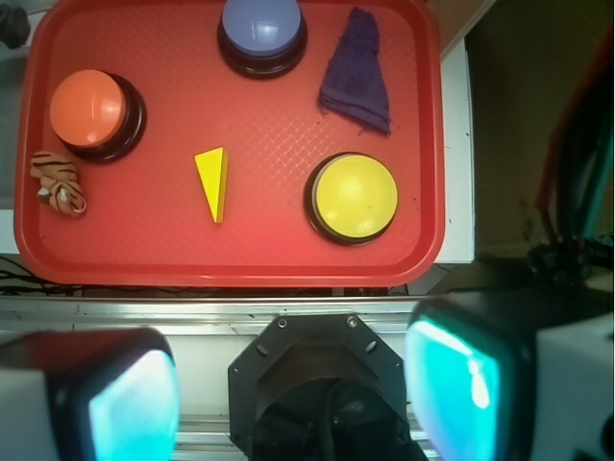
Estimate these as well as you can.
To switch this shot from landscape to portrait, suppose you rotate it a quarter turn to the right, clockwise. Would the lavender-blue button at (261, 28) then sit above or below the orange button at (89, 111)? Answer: Below.
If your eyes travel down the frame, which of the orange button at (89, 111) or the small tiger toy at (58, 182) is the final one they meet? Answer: The small tiger toy.
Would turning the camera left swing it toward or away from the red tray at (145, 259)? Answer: Toward.
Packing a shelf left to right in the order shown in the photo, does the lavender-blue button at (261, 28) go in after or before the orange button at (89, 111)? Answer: After.
